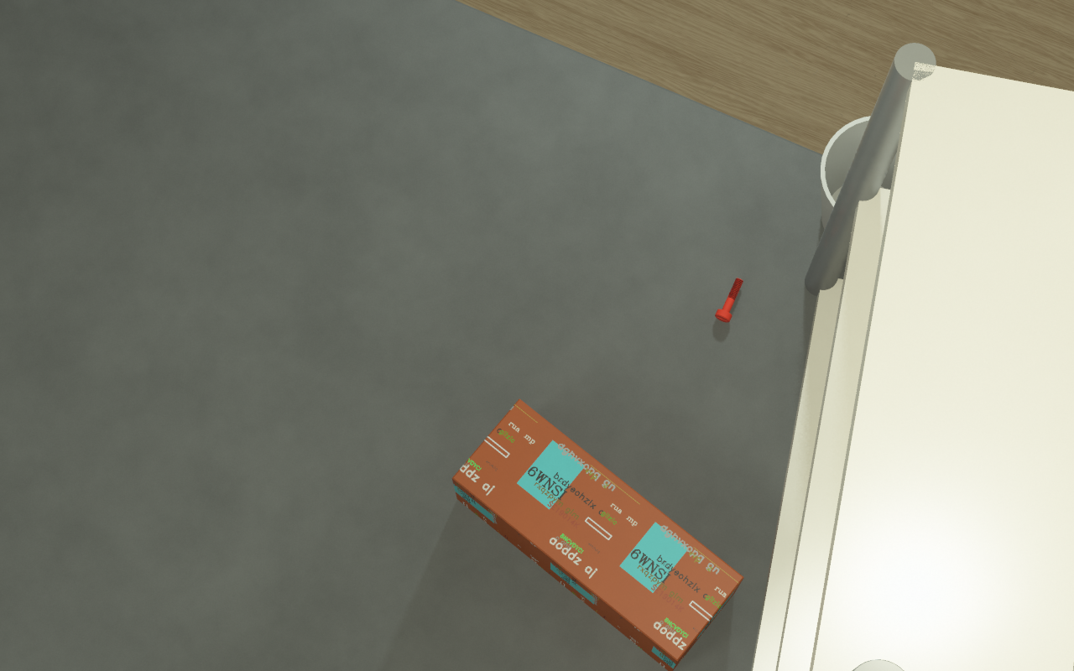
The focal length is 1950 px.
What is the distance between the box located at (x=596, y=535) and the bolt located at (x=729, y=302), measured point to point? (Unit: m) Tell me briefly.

It comes to 0.21 m.

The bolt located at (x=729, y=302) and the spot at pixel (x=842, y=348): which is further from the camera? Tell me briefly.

The bolt located at (x=729, y=302), it's more distant.

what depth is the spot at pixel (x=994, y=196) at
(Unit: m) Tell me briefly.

Looks like 1.00 m.

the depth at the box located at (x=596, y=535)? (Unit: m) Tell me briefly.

I'd say 1.27 m.

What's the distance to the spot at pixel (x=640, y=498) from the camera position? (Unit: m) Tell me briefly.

Depth: 1.28 m.

